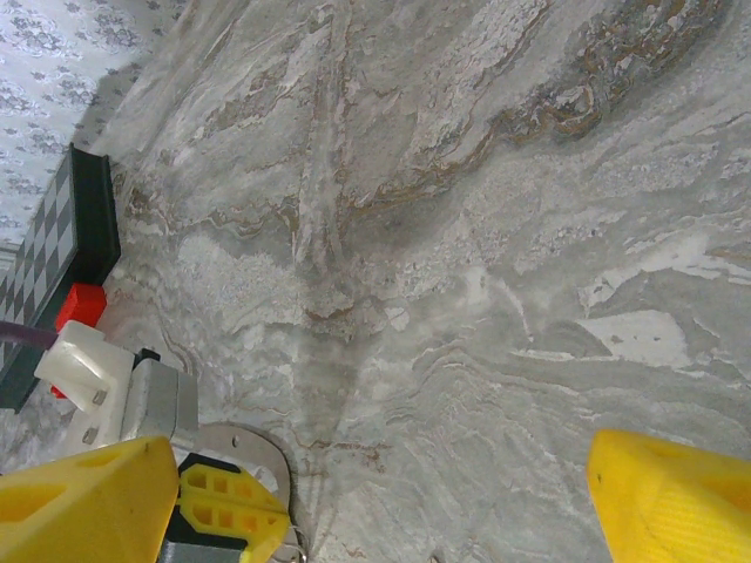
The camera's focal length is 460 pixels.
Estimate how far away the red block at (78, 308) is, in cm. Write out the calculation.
Real size ~ 3.9 cm
Edge pixels: (64, 301), (98, 318)
Size in pixels = sqrt((98 - 64)**2 + (318 - 301)**2) = 38 px
Depth = focal length * real size / size in pixels = 460 * 3.9 / 38 = 47.2 cm
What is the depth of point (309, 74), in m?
0.328
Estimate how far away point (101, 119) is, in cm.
65.7
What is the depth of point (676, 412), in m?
0.153
